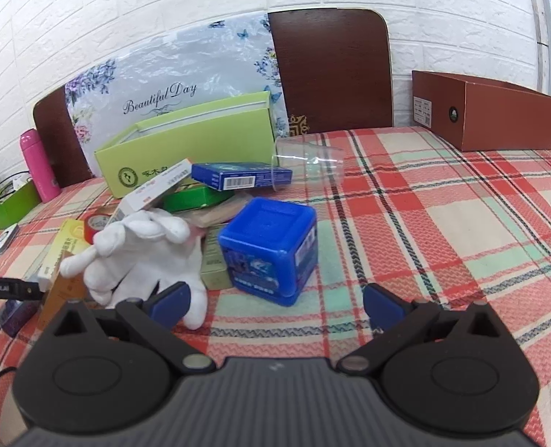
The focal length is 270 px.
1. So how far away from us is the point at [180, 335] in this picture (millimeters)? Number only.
176
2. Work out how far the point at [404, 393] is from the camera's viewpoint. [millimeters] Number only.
43
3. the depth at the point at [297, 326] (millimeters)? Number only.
174
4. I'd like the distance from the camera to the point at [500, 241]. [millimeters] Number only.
192
